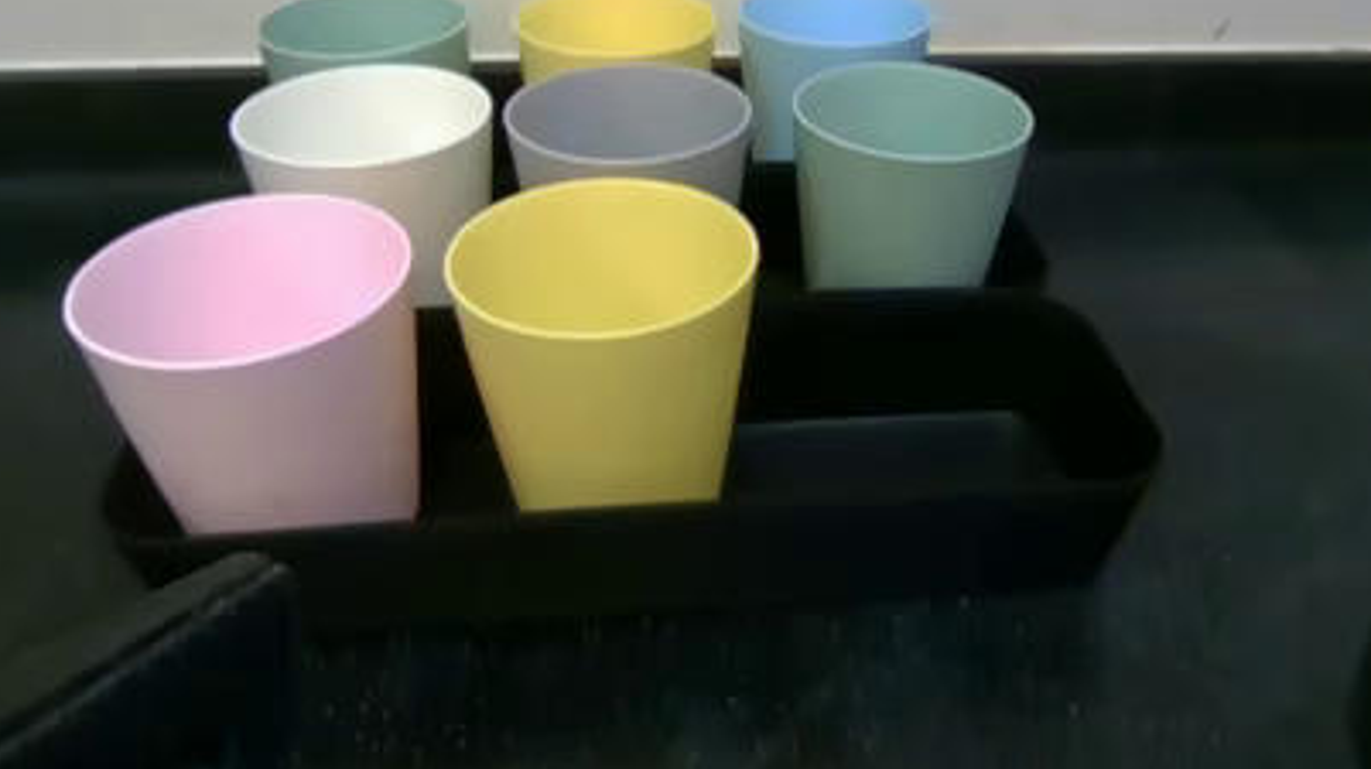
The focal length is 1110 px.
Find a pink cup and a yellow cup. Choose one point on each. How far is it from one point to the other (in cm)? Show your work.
Pink cup: at (234, 312), depth ≈ 27.9 cm
Yellow cup: at (600, 268), depth ≈ 29.9 cm
Offset in the image plane ≈ 9.1 cm
Depth offset = 29.9 − 27.9 = 2.0 cm
Distance = √(offset in the image plane² + depth offset²) = √(9.1² + 2.0²) = 9.3 cm
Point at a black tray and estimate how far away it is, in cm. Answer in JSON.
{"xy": [948, 435], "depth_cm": 35.0}
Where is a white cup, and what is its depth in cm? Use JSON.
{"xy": [364, 131], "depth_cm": 35.6}
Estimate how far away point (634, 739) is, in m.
0.257
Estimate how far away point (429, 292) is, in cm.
34.2
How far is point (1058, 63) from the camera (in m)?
0.481
